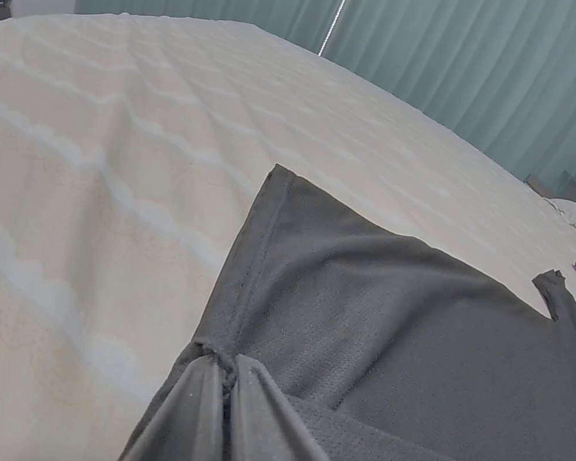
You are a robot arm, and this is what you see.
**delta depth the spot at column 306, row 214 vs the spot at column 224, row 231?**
About 2.9 centimetres.

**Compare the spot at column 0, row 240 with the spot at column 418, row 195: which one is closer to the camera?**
It's the spot at column 0, row 240.

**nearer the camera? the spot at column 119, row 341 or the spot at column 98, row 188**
The closer one is the spot at column 119, row 341.

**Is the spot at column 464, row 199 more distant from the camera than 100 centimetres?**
nope

